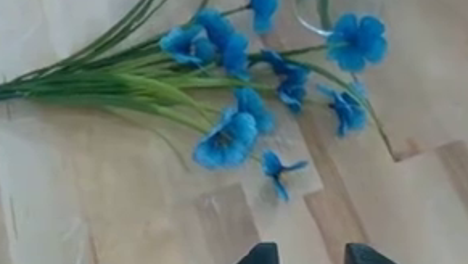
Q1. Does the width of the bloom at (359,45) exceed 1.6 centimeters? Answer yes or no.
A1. yes

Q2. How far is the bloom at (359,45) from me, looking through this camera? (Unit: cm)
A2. I'd estimate 32.5 centimeters.

